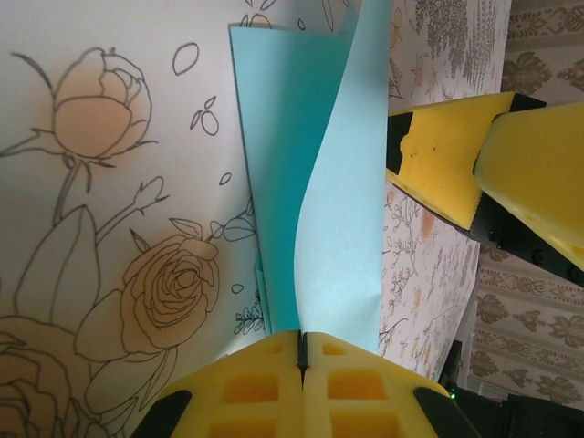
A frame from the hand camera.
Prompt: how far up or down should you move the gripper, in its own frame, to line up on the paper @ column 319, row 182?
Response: 3.8 cm up

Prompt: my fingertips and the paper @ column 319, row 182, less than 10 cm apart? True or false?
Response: true

